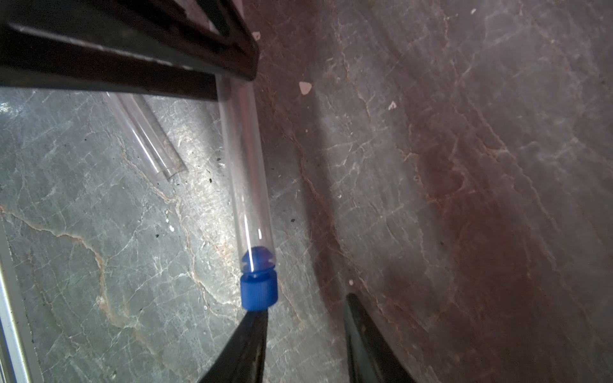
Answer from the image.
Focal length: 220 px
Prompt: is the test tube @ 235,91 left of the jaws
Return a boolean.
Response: True

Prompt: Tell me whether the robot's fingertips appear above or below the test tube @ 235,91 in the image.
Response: In the image, the robot's fingertips are below the test tube @ 235,91.

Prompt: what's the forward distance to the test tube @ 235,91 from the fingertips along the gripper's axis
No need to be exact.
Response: Roughly 3 centimeters ahead of the tips.

